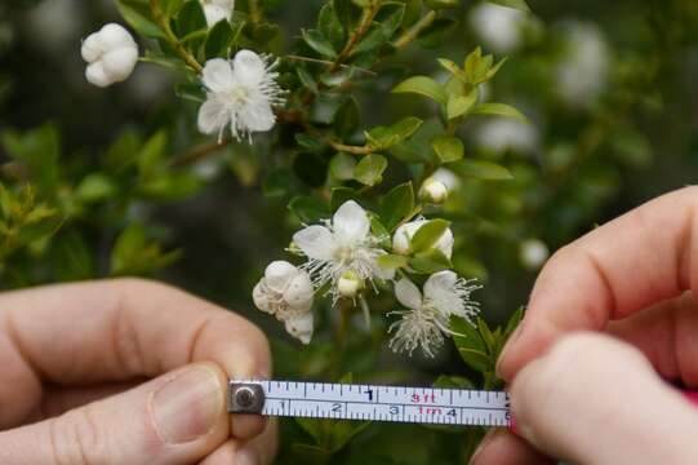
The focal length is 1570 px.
Could you work out the distance between the flower cluster seen at (361,266) and the white flower seen at (342,248)? Answer: 0.5 centimetres
What's the grasp width for the white flower seen at (342,248)? Answer: 1.9 centimetres
Can I get the width of the white flower bud seen at (110,56)? Answer: 1.0 centimetres
will need to grip the white tape measure, how wide is it Answer: 0.6 centimetres
How long is the flower cluster seen at (361,266) please? Answer: 3.8 centimetres
Give me the direct distance from the white tape measure seen at (370,402) to the white flower bud seen at (110,56). Answer: 8.0 centimetres
What's the range from the camera to the white flower seen at (342,248)? Answer: 28.1 centimetres
